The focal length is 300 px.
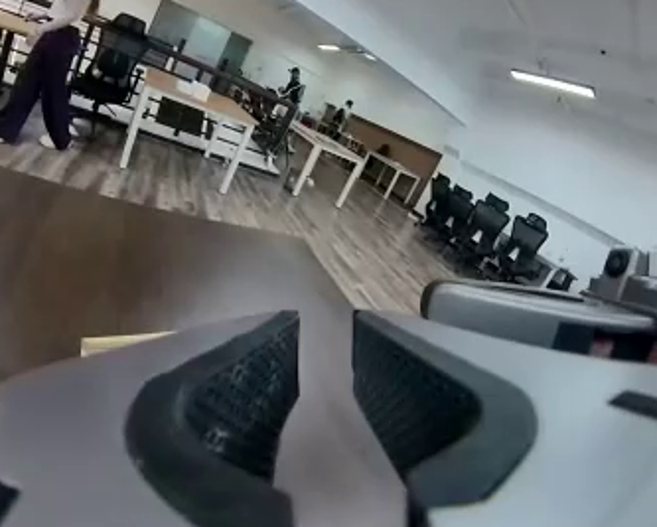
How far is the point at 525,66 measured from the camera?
355.3 cm

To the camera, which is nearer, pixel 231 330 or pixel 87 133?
pixel 231 330

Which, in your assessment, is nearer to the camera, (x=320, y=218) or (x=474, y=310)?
(x=474, y=310)

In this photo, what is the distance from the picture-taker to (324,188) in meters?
4.44

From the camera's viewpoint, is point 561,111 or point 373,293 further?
point 561,111

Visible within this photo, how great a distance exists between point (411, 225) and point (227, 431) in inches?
201.54

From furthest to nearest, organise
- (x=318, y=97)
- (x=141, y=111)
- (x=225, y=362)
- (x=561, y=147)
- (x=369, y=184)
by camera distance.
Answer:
1. (x=369, y=184)
2. (x=318, y=97)
3. (x=561, y=147)
4. (x=141, y=111)
5. (x=225, y=362)

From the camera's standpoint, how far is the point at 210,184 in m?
2.54

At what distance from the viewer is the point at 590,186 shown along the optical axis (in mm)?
3599

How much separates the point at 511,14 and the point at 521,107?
197.4 cm

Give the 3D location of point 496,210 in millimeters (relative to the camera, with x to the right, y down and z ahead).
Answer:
(2167, -587, 3532)

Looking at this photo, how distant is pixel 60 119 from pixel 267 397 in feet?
8.19

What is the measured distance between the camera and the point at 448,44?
3703 mm

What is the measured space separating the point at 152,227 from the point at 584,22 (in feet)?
14.32

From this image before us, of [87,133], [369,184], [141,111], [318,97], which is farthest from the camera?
[369,184]

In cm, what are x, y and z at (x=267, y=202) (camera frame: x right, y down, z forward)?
(-61.1, -59.0, 288.2)

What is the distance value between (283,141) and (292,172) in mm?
462

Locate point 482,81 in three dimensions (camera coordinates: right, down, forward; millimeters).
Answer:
(3029, -3284, 4566)

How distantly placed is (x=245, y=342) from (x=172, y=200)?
2257 millimetres

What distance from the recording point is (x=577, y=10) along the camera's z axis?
189.1 cm

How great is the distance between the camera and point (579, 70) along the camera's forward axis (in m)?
2.87

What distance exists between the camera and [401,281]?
112.83 inches

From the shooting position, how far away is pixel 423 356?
8.1 cm
